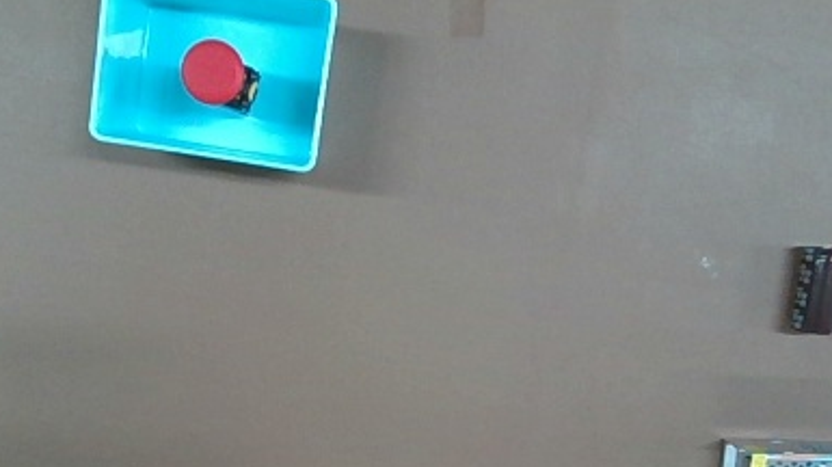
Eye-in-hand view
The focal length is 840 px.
What's the grasp width for the red button, in centimetres?
Answer:
4.0
What's the z-distance of the red button from the camera, in centimetres?
Answer:
50.9
